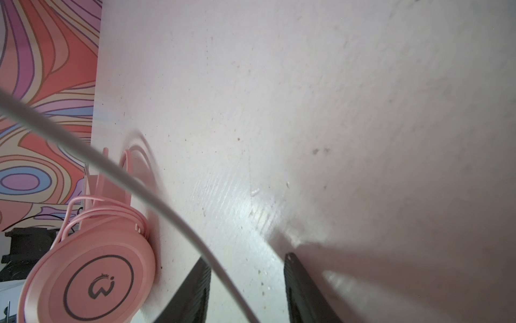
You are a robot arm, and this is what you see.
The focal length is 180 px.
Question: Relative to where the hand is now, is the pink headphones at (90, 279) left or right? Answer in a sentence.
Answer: Measured against the claw, the pink headphones at (90, 279) lies left.

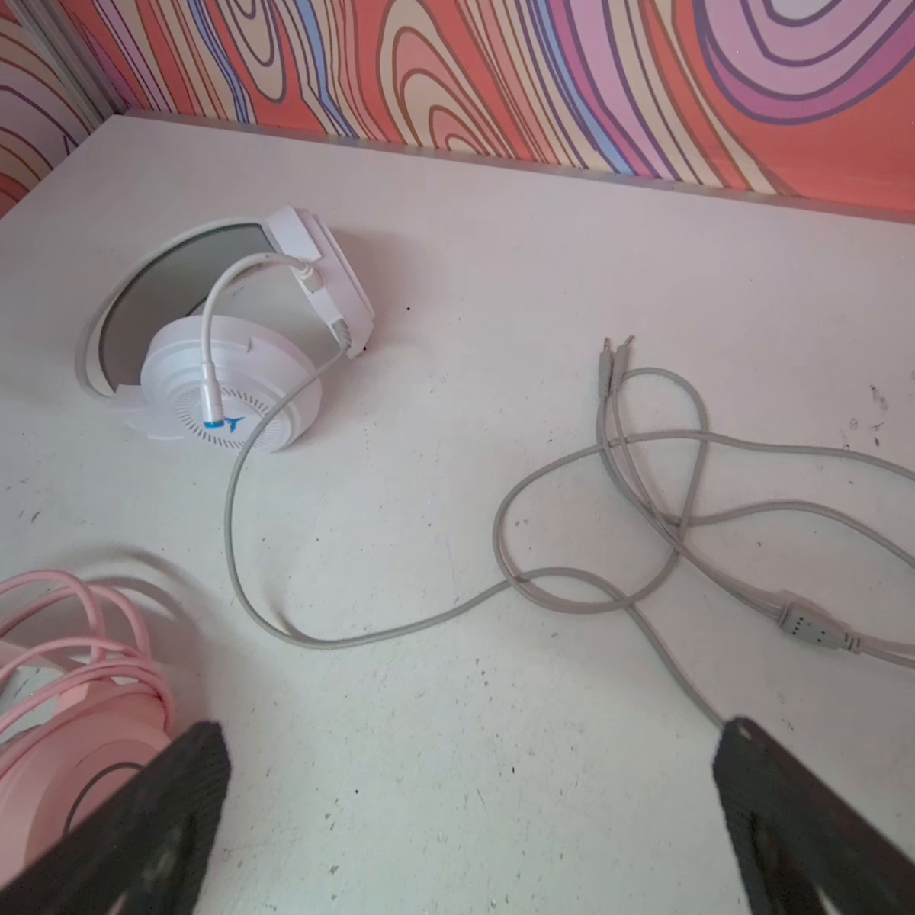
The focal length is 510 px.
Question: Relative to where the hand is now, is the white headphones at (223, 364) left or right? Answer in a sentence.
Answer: Measured against the claw, the white headphones at (223, 364) lies left.

